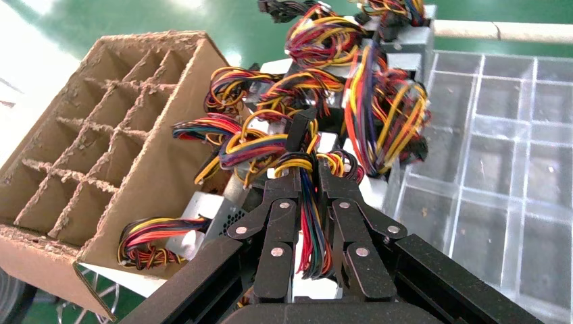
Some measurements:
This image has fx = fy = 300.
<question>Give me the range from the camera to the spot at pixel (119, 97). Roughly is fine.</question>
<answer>55 centimeters</answer>
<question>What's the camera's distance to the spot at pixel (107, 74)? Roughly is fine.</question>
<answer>61 centimeters</answer>
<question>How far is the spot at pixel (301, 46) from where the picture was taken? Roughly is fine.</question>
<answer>41 centimeters</answer>
